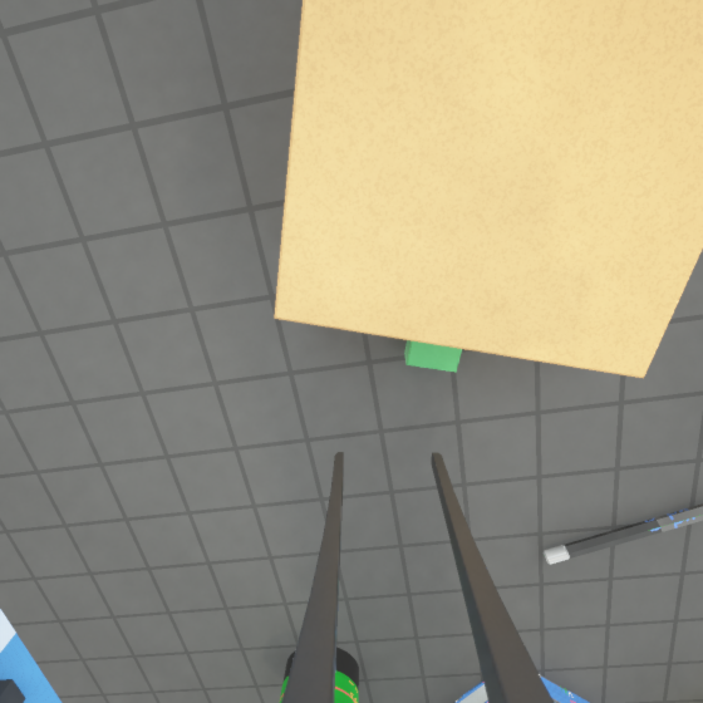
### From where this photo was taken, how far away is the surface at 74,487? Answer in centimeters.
25.8cm.

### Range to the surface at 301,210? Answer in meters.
0.122m.

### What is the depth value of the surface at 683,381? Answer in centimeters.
21.3cm.

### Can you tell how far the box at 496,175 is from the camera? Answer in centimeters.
11.6cm.

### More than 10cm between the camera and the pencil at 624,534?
Yep.

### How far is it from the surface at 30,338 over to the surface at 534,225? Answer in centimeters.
23.7cm.

